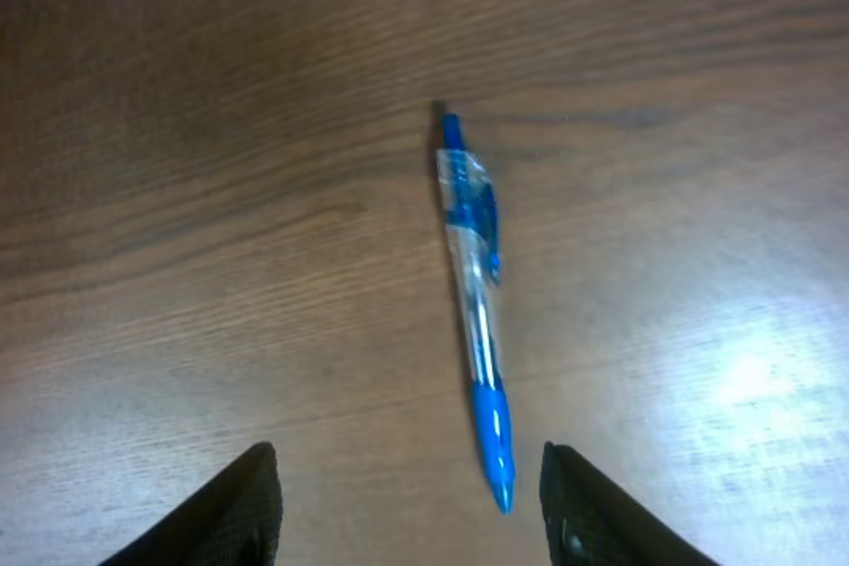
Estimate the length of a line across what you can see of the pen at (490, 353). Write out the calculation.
True span ≈ 14.1 cm
Edges: (456, 117), (512, 506)
Span in the image = sqrt((512 - 456)^2 + (506 - 117)^2) = 393 px
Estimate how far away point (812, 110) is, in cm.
14.6
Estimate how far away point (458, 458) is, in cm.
19.5
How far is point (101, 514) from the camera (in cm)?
22.9
